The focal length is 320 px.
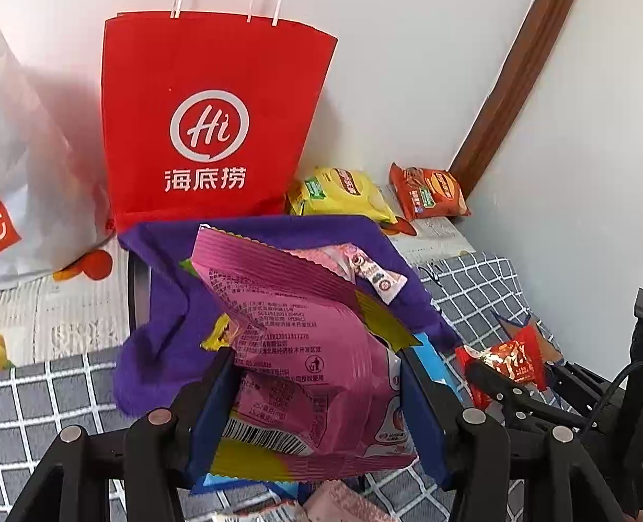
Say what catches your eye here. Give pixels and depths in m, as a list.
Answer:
- pink snack packet (301, 343): 0.103 m
- purple cloth-lined tray (154, 322): 0.274 m

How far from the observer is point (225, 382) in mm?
92

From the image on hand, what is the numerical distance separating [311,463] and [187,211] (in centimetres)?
33.1

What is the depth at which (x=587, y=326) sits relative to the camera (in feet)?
1.56

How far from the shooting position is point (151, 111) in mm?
256

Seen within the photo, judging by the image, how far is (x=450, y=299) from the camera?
45.2cm

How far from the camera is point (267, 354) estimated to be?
0.10m

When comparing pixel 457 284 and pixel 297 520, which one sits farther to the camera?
pixel 457 284

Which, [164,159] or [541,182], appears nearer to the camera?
[164,159]

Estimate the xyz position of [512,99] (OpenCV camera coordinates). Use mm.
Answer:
(407, -349, 536)

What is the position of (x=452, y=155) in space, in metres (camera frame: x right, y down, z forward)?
(0.306, -0.247, 0.679)

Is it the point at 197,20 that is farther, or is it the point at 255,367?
the point at 197,20

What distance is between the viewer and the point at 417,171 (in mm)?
621

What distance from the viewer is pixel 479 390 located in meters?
0.21

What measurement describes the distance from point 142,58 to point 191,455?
0.30 m

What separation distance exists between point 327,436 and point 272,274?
6.3 centimetres

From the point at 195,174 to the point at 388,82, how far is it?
0.35 meters

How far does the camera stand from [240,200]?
38.3cm
